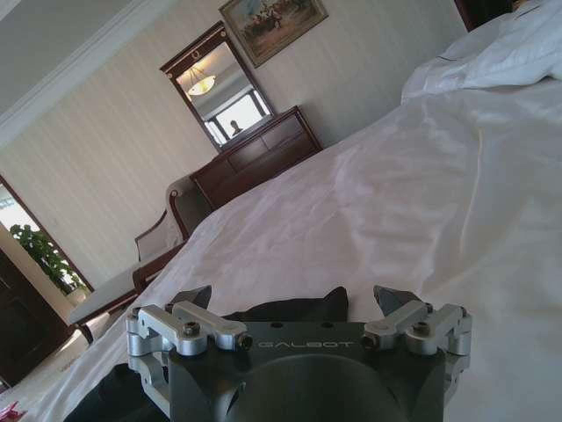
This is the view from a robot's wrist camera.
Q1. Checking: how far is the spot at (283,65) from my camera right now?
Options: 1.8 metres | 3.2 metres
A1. 3.2 metres

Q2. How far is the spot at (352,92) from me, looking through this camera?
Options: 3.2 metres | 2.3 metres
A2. 3.2 metres

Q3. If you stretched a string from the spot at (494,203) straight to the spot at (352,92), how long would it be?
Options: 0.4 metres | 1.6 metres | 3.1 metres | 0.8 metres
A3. 3.1 metres

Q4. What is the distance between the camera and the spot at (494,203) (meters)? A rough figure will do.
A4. 0.4 metres.

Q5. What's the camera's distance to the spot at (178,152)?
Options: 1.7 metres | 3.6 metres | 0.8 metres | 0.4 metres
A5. 3.6 metres

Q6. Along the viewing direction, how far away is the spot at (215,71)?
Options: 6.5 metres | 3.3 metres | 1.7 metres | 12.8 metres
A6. 3.3 metres

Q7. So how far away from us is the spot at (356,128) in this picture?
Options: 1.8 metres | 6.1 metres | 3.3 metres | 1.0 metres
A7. 3.3 metres

